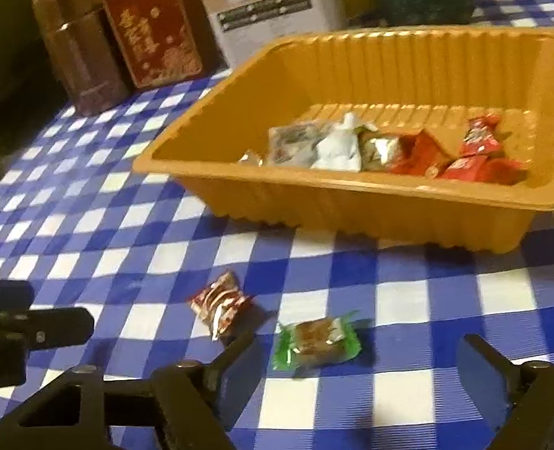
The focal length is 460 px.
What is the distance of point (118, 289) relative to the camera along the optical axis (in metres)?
0.324

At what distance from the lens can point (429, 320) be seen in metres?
0.222

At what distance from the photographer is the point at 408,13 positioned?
477 millimetres

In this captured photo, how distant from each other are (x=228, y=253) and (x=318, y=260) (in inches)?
2.62

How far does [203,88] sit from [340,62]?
0.230 metres

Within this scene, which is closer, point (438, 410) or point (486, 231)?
point (438, 410)

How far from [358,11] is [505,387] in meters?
0.616

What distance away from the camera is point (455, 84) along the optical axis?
35.0 cm

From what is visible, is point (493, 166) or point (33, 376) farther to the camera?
point (33, 376)

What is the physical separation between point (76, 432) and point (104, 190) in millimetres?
408

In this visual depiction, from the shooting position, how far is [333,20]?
50.5cm

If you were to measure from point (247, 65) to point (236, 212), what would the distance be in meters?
0.149

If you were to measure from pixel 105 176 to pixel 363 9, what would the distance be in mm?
409

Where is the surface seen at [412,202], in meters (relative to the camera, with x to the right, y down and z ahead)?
(0.068, -0.011, 0.228)

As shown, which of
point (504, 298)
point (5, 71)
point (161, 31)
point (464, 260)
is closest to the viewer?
point (504, 298)

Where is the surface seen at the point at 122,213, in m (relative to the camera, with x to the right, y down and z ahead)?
(-0.140, -0.011, 0.401)

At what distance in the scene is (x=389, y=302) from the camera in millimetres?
239

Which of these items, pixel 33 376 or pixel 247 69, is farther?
pixel 247 69

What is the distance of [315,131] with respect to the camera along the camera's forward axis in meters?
0.354

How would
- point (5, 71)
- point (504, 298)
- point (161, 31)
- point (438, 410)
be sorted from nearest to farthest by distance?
point (438, 410)
point (504, 298)
point (161, 31)
point (5, 71)

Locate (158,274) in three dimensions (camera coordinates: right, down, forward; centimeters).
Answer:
(-8.5, 3.4, 32.2)

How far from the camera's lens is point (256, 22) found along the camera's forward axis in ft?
1.630

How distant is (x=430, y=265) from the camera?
0.248 meters
